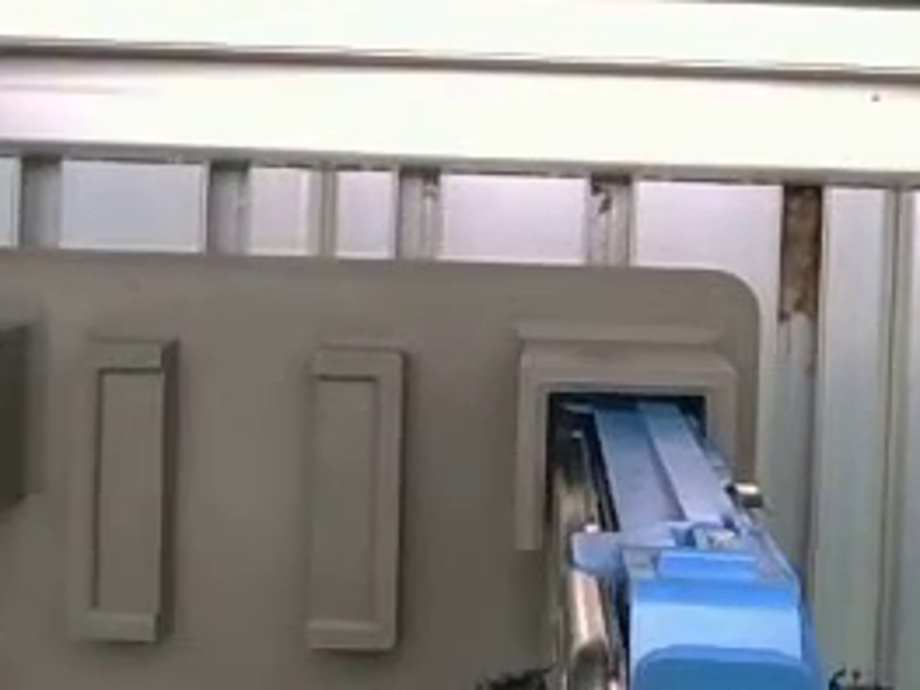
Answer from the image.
Operator: Before the grasp: does the grey holder block at column 358, row 422 fit within a 2 inches grip aperture?
Robot: yes
Operator: How long is the grey holder block at column 358, row 422 please (inches)? Round it. Write numbers in words.
Robot: two inches
